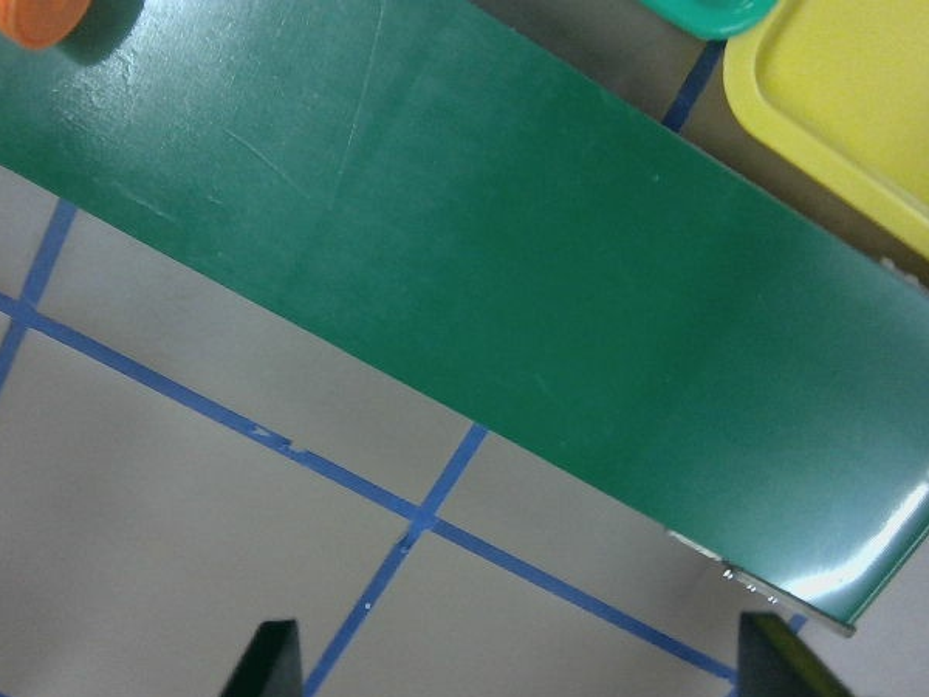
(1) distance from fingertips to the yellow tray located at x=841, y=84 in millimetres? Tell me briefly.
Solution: I'd put it at 325 mm.
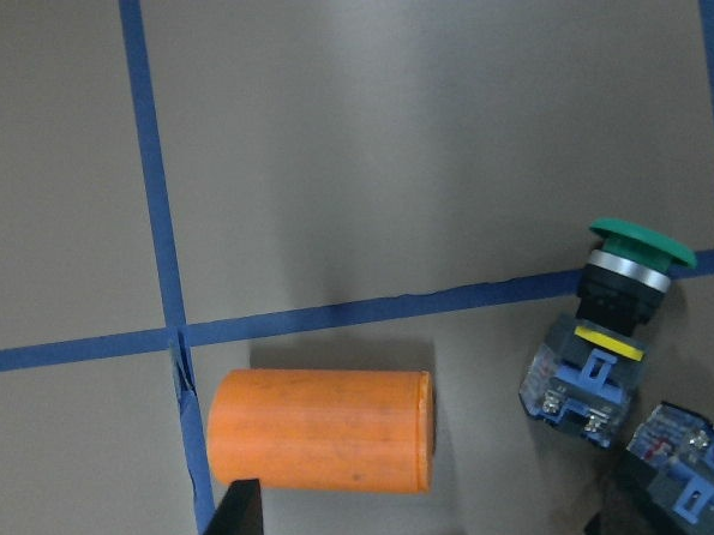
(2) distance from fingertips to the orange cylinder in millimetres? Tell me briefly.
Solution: I'd put it at 62 mm.
